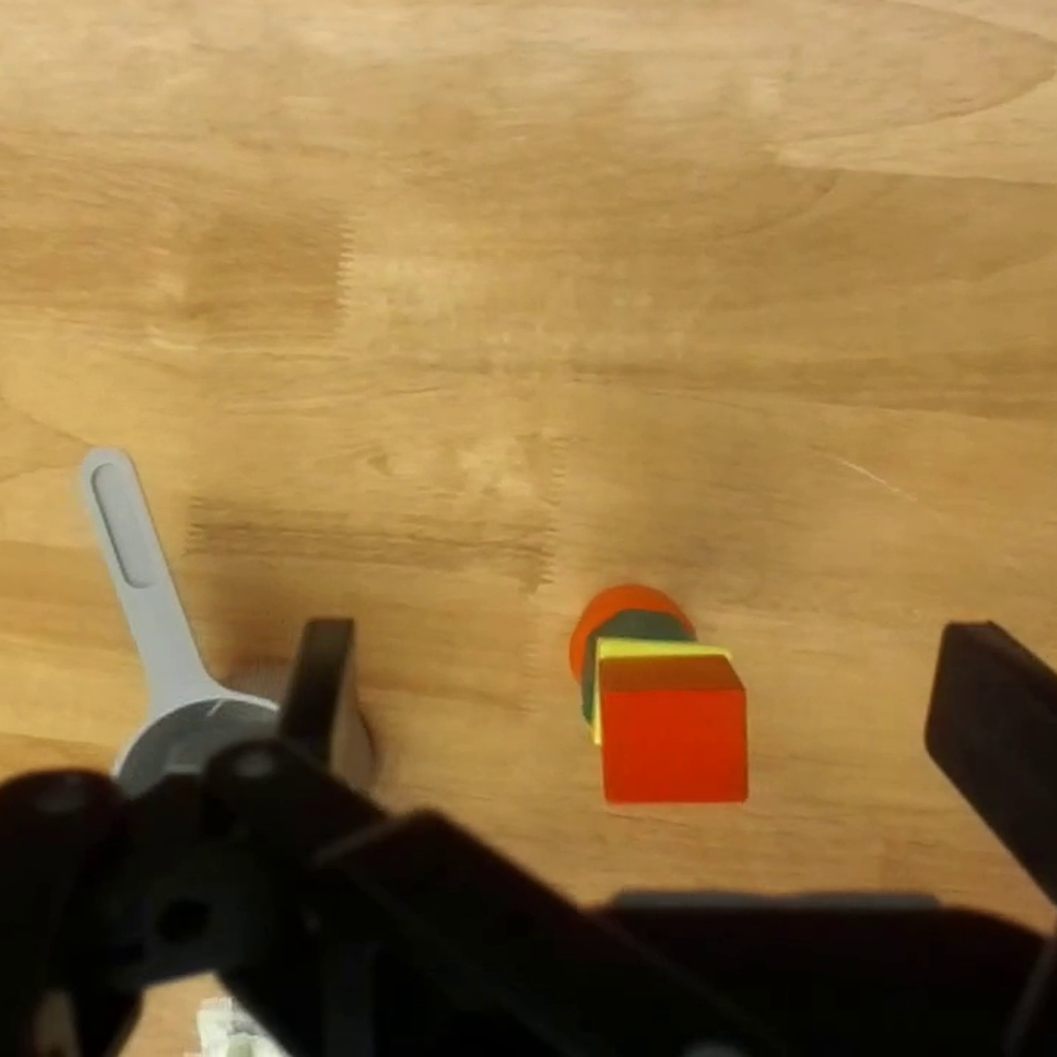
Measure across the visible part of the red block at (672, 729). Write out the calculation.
Real size: about 3.2 cm
Edges: (602, 729), (746, 729)
Apparent size = 746 - 602 = 144 px
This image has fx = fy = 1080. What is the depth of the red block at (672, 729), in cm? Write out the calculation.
Depth = focal length * real size / apparent size = 1080 * 3.2 / 144 = 24.0 cm
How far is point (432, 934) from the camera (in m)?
0.08
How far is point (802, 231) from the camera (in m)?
0.36
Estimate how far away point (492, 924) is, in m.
0.09
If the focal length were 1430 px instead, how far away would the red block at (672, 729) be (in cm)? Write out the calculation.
Depth = focal length * real size / apparent size = 1430 * 3.2 / 144 = 31.8 cm
